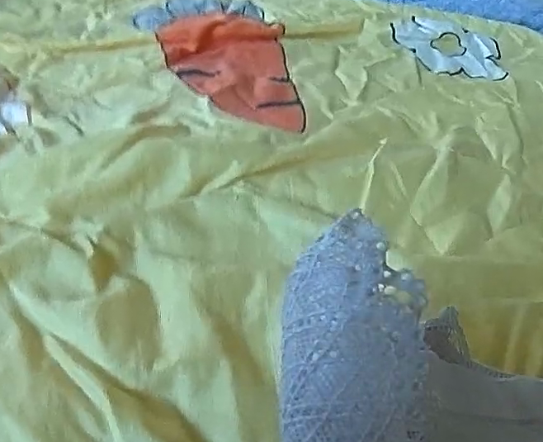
Q: Give the depth of the spot at (x=431, y=25) relative to the camera. [centimeters] Tell me briefly.
A: The range from the camera to the spot at (x=431, y=25) is 47.3 centimetres.
Q: Give the depth of the spot at (x=44, y=274) relative to the camera. [centimeters] Tell me briefly.
A: The range from the camera to the spot at (x=44, y=274) is 21.7 centimetres.
Q: Give the depth of the spot at (x=300, y=31) relative to the camera. [centimeters] Tell me briefly.
A: The range from the camera to the spot at (x=300, y=31) is 42.3 centimetres.
Q: Give the depth of the spot at (x=40, y=316) relative to the camera. [centimeters] Tell me briefly.
A: The range from the camera to the spot at (x=40, y=316) is 20.3 centimetres.
Q: Give the depth of the spot at (x=243, y=22) relative to the camera. [centimeters] Tell me briefly.
A: The range from the camera to the spot at (x=243, y=22) is 41.4 centimetres.
Q: Give the depth of the spot at (x=262, y=111) relative to the camera. [centimeters] Tell me briefly.
A: The range from the camera to the spot at (x=262, y=111) is 33.2 centimetres.
Q: Does the gap between the lens and the spot at (x=448, y=79) exceed 88 centimetres?
A: no
Q: What distance is there between the spot at (x=40, y=316) and the spot at (x=243, y=22)? [centimeters] Tell me briefly.
A: Going straight from the spot at (x=40, y=316) to the spot at (x=243, y=22) covers 27.6 centimetres.
